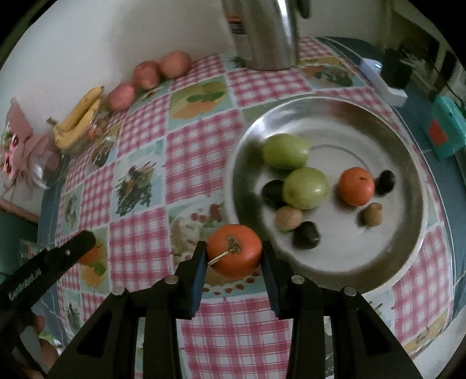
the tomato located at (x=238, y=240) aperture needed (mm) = 34
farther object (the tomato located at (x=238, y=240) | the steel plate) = steel plate
